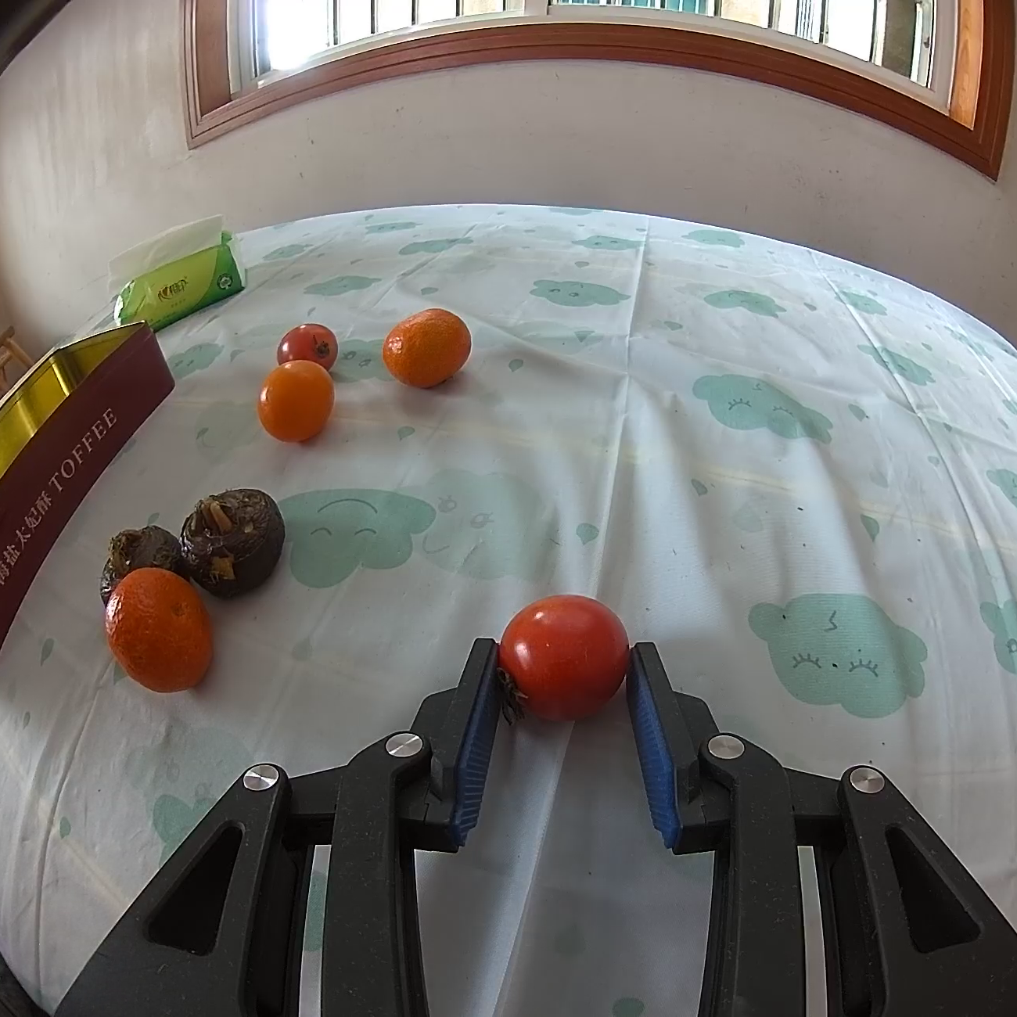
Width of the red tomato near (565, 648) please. 2.9 centimetres
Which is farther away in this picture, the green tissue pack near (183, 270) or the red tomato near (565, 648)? the green tissue pack
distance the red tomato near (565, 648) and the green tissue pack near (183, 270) 46.0 centimetres
